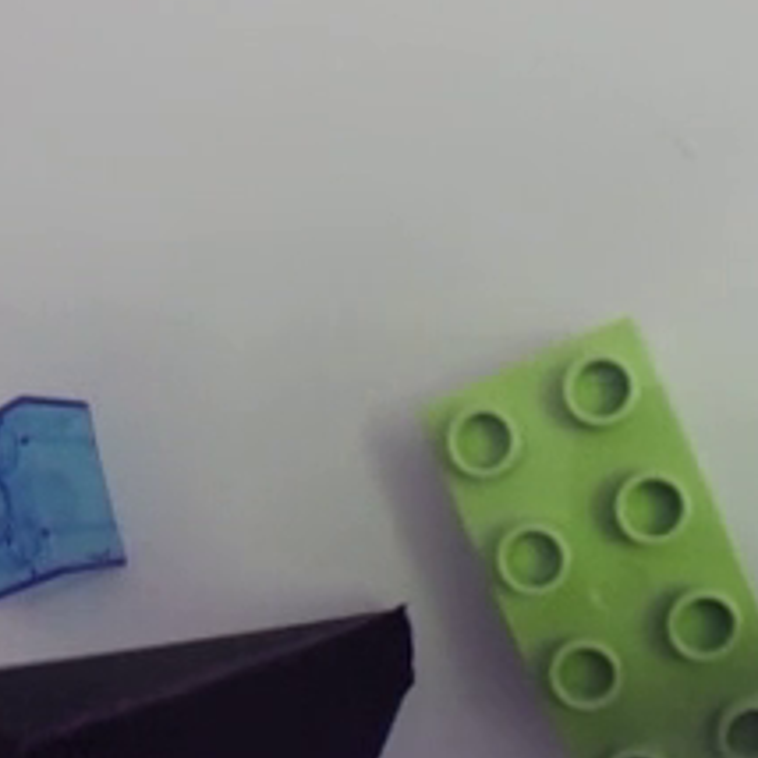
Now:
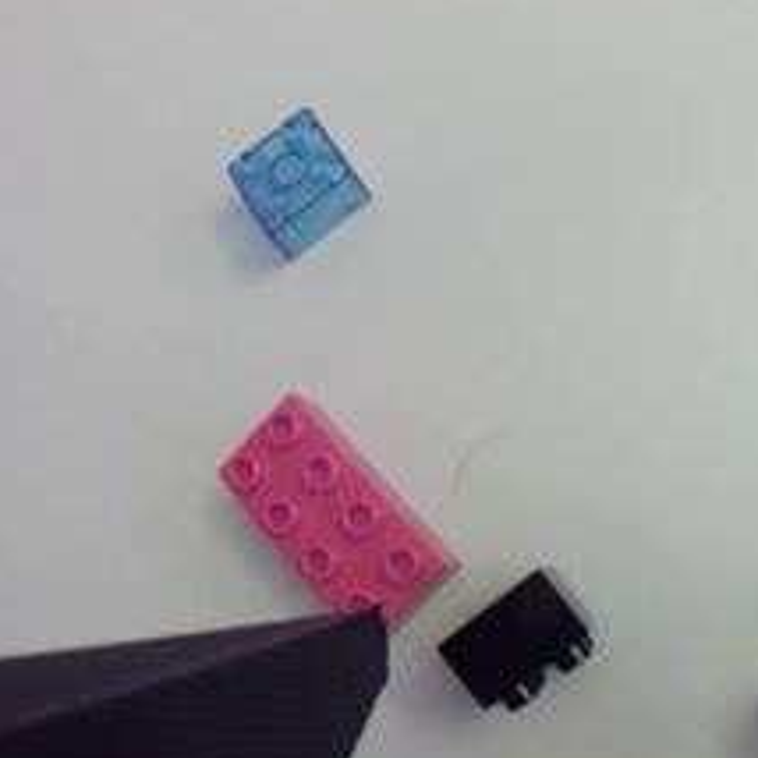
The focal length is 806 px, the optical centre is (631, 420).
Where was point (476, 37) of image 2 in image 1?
[348, 290]
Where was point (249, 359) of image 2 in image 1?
out of view
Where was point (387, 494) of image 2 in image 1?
out of view
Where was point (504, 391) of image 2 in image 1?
out of view
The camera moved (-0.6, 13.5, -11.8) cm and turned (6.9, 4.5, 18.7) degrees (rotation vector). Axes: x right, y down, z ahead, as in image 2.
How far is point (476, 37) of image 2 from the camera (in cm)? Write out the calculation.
In image 1: (348, 290)
Lens distortion: too large to triangulate
Depth ≈ 23.8 cm
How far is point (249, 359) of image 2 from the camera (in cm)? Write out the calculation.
In image 1: out of view, so can't triangulate
Depth ≈ 22.0 cm
